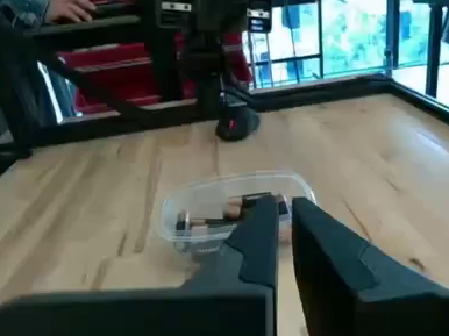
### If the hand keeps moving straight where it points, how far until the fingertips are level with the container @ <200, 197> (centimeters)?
31.2 cm

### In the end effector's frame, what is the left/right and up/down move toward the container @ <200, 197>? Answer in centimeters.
left by 7.6 cm and down by 15.8 cm

